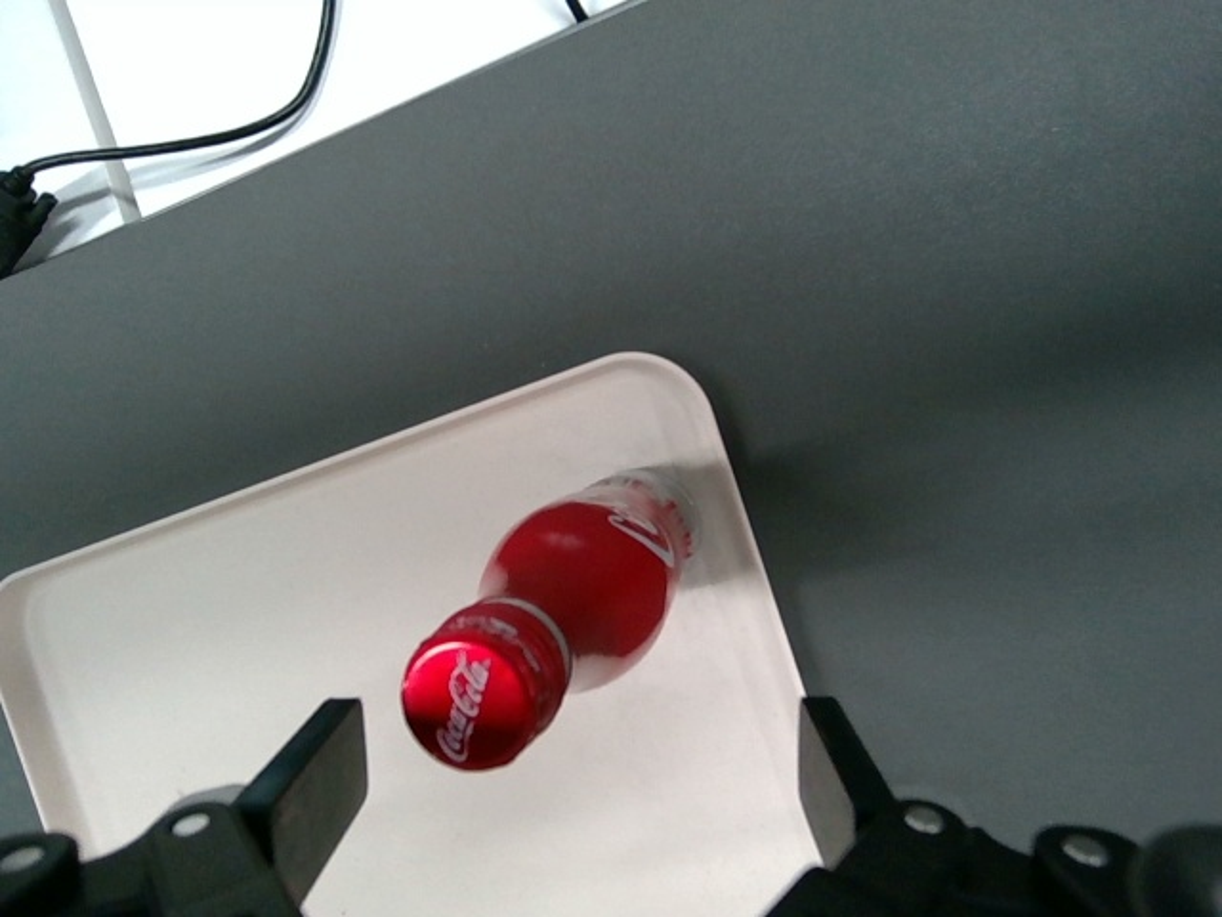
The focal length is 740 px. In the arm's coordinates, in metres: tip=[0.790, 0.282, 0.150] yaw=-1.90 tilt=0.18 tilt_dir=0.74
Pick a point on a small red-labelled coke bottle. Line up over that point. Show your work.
Small red-labelled coke bottle: pixel (579, 583)
Where the gripper would land: (585, 692)
Offset right in the image ~ -0.002 m
Offset up in the image ~ 0.025 m
Image right, in the arm's axes = (cos(yaw), sin(yaw)) = (cos(-1.90), sin(-1.90)) = (-0.323, -0.946)
Image up, in the arm's axes = (-sin(yaw), cos(yaw)) = (0.946, -0.323)
Move = offset right * image right + offset up * image up = -0.002 * (-0.323, -0.946) + 0.025 * (0.946, -0.323) = (0.024, -0.006) m
Target = tip + move = (0.790, 0.282) + (0.024, -0.006) = (0.814, 0.276) m
Distance to move = sqrt(0.024**2 + (-0.006)**2) = 0.025 m
Lined up to begin with (within 0.02 m)? 0.025 >= 0.02, so no
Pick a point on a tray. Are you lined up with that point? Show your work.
Tray: pixel (167, 650)
Where the gripper would land: (585, 692)
Offset right in the image ~ -0.236 m
Offset up in the image ~ -0.042 m (as if seen from straight overhead; perspective puts the point's pixel above the landing spot)
Image right, in the arm's axes = (cos(yaw), sin(yaw)) = (cos(-1.90), sin(-1.90)) = (-0.323, -0.946)
Image up, in the arm's axes = (-sin(yaw), cos(yaw)) = (0.946, -0.323)
Move = offset right * image right + offset up * image up = -0.236 * (-0.323, -0.946) + (-0.042) * (0.946, -0.323) = (0.036, 0.237) m
Target = tip + move = (0.790, 0.282) + (0.036, 0.237) = (0.826, 0.519) m
Distance to move = sqrt(0.036**2 + 0.237**2) = 0.240 m
Lined up (within 0.02 m)? 0.240 >= 0.02, so no
